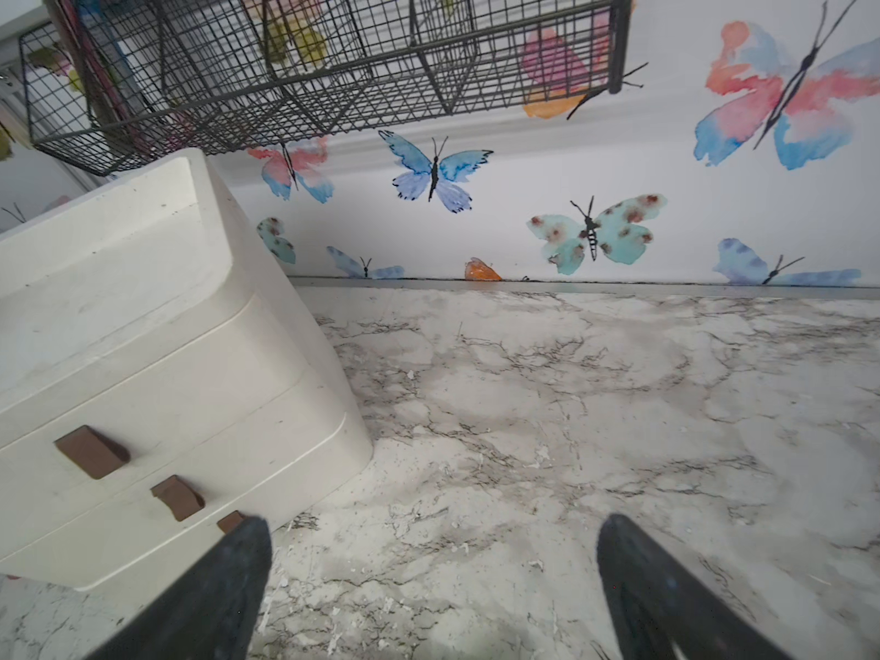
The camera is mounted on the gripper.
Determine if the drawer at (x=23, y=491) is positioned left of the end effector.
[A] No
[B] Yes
[B] Yes
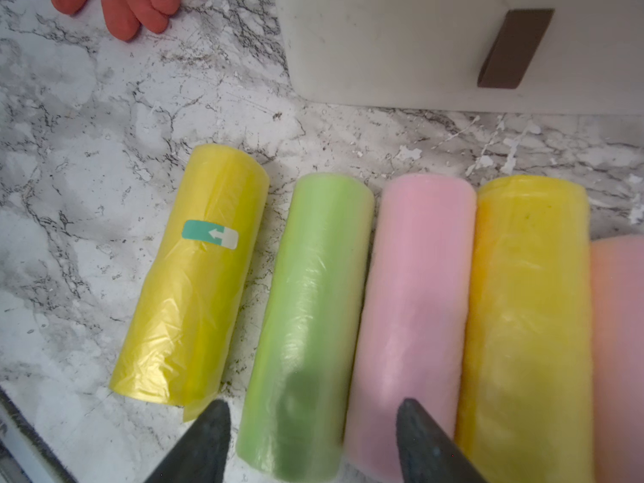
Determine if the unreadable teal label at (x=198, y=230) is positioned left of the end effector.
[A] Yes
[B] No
[A] Yes
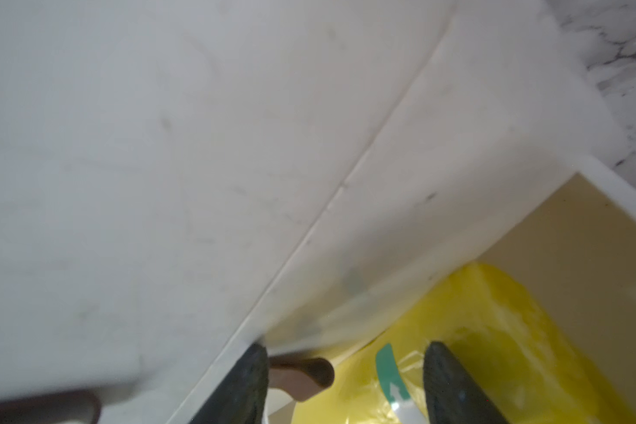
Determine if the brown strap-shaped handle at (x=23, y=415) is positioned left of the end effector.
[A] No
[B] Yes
[B] Yes
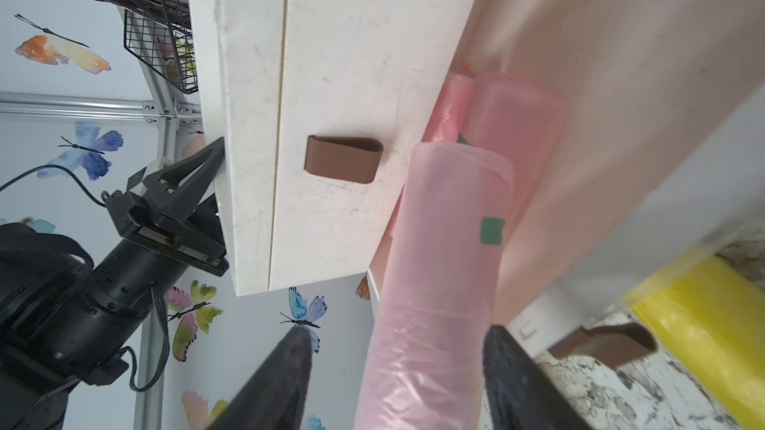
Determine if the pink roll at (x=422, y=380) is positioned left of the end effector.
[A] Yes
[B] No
[B] No
